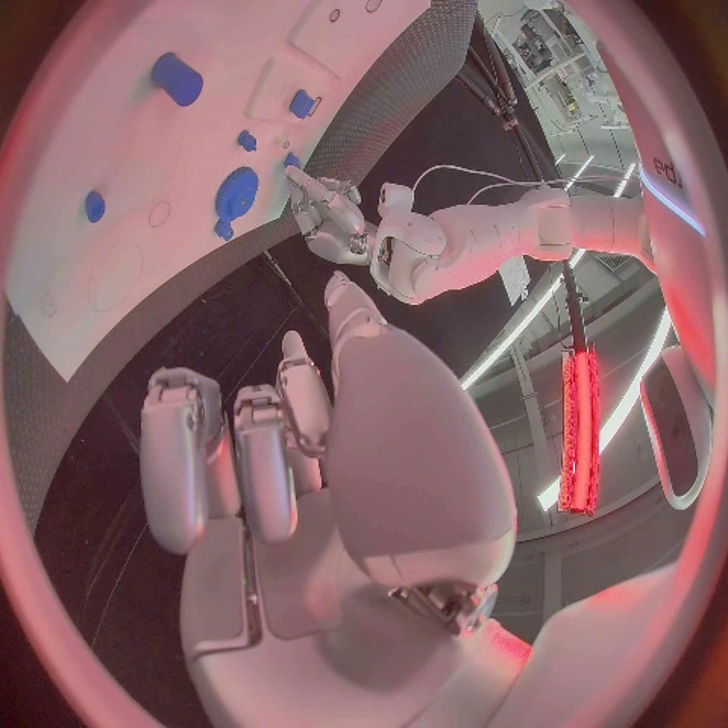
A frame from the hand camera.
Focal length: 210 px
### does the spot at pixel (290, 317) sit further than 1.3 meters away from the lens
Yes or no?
no

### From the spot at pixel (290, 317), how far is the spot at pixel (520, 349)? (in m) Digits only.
3.062

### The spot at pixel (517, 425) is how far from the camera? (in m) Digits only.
2.275

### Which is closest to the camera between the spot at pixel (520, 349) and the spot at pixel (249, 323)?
spot at pixel (249, 323)

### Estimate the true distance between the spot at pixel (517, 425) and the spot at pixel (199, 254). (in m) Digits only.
3.297

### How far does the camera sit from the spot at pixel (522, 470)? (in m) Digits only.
2.128

